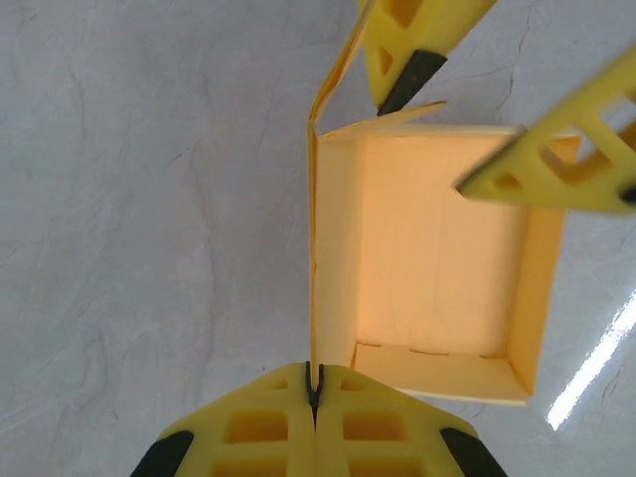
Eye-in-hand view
Tell me if the spot at (257, 231) is farther away than the spot at (473, 308).
(A) Yes
(B) No
A
So how far away from us is the spot at (392, 374) in this picture?
(A) 4.4 inches
(B) 9.4 inches
(C) 2.0 inches
(D) 0.9 inches
B
Camera distance of the spot at (350, 414)?
(A) 5.1 inches
(B) 1.4 inches
(C) 0.8 inches
(D) 2.7 inches
D
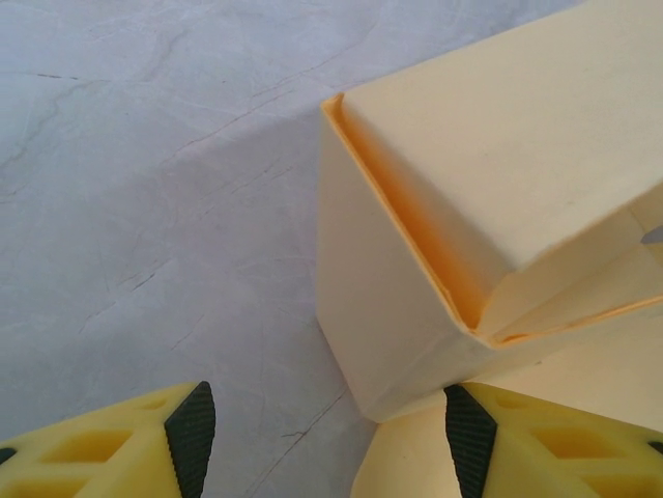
Tell me if the spot at (182, 288) is farther away than the spot at (499, 461).
(A) No
(B) Yes
B
So how far away from us is the spot at (153, 48) in this picture?
(A) 7.9 inches
(B) 4.1 inches
A
Camera distance of the spot at (113, 187)?
(A) 6.6 inches
(B) 3.6 inches
A
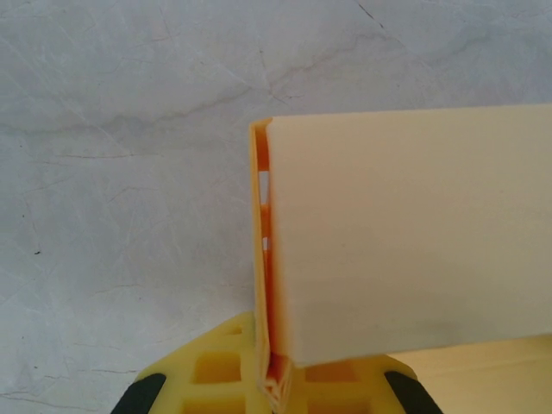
Tell me if the spot at (157, 238) is farther away than the spot at (140, 385).
(A) Yes
(B) No
A
So how far away from us is the spot at (103, 94) in this picture?
(A) 3.3 inches
(B) 5.9 inches
B
Camera distance of the spot at (188, 333)?
(A) 5.6 inches
(B) 1.0 inches
(C) 1.7 inches
(D) 3.1 inches
A
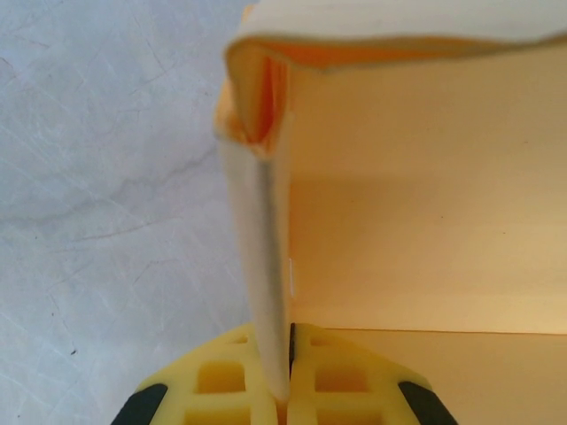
Tell me if the spot at (509, 82) is farther away than the spot at (198, 380).
(A) No
(B) Yes
B
So how far away from us is the spot at (327, 182) in this picture?
(A) 21.5 inches
(B) 2.1 inches
(C) 4.5 inches
(D) 9.8 inches
C
Camera distance of the spot at (314, 203)?
(A) 2.4 inches
(B) 4.5 inches
(C) 8.7 inches
B
